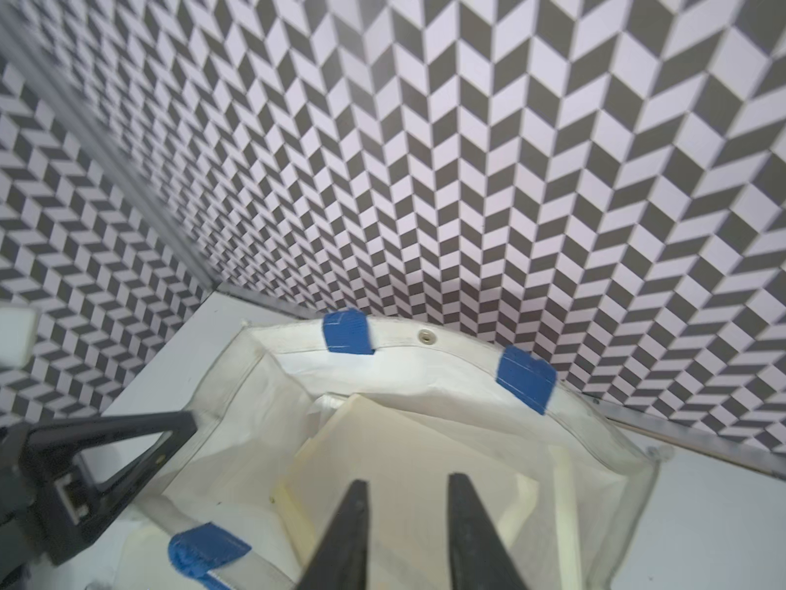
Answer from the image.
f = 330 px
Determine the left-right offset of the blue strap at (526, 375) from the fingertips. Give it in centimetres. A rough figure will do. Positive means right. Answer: 10
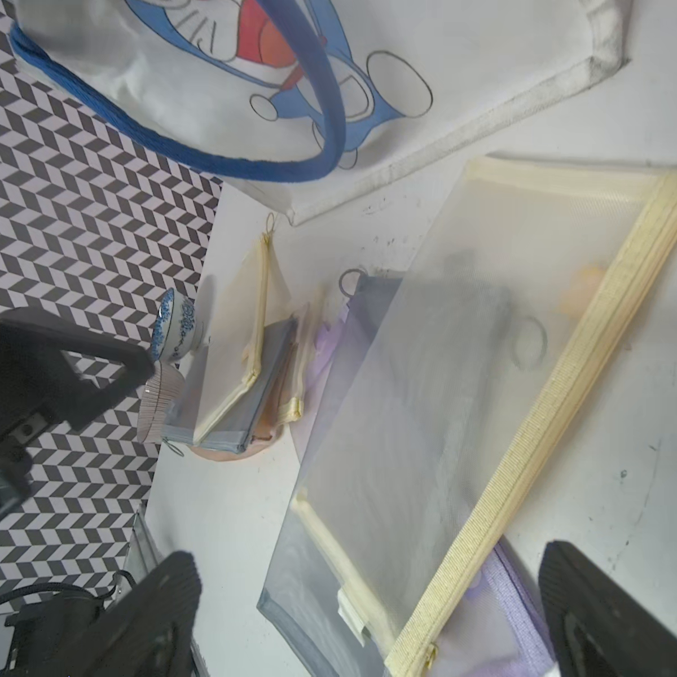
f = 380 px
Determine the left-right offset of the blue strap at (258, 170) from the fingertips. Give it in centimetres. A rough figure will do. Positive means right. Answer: -6
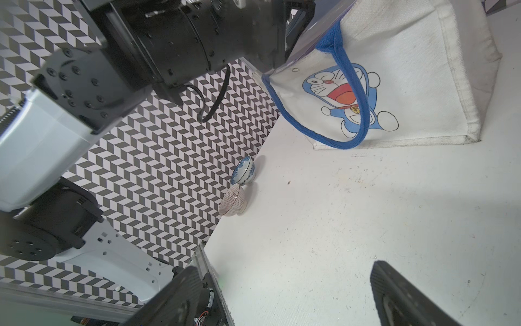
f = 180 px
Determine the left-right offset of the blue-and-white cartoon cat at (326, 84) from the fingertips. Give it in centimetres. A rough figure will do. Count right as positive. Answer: 8
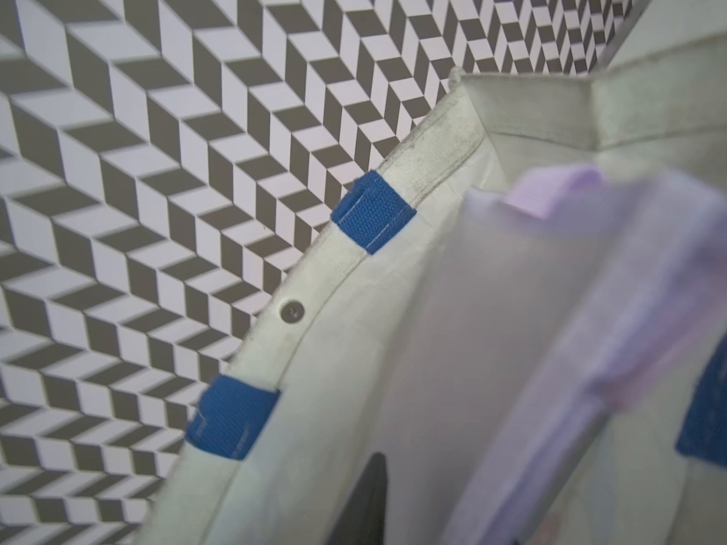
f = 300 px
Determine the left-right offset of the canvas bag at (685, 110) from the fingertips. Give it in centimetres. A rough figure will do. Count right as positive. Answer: 9
